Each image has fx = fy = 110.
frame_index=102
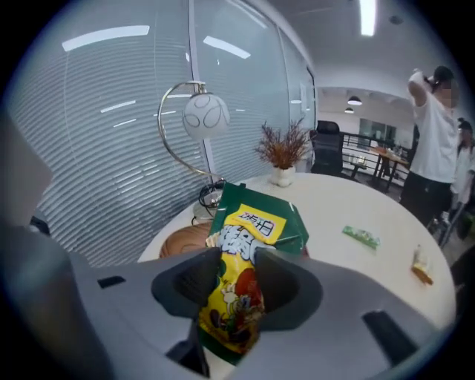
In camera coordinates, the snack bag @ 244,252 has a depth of 0.094 m.
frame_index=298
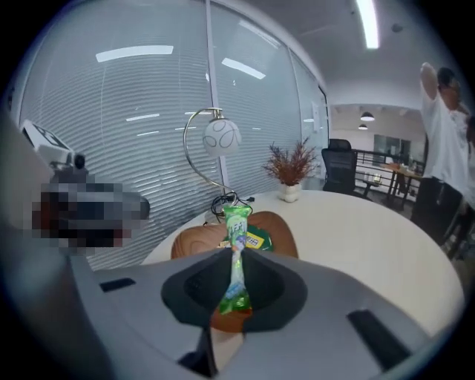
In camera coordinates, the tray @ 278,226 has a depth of 0.239 m.
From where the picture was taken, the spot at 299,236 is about 0.293 m away.
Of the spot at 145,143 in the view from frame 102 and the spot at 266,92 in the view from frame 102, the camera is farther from the spot at 266,92 in the view from frame 102.
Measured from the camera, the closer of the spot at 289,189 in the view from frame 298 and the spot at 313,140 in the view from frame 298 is the spot at 289,189 in the view from frame 298.
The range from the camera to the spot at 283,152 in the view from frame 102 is 0.397 m.
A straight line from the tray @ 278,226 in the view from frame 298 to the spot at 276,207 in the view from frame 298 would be 0.245 m long.
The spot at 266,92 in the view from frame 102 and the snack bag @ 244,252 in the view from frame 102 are 1.045 m apart.
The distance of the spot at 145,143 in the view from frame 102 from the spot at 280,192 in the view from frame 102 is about 0.563 m.
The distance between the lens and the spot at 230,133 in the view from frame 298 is 0.308 m.
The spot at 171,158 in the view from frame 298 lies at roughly 0.462 m from the camera.
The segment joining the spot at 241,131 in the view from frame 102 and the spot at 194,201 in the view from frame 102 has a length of 0.495 m.
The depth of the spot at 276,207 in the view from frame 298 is 0.473 m.
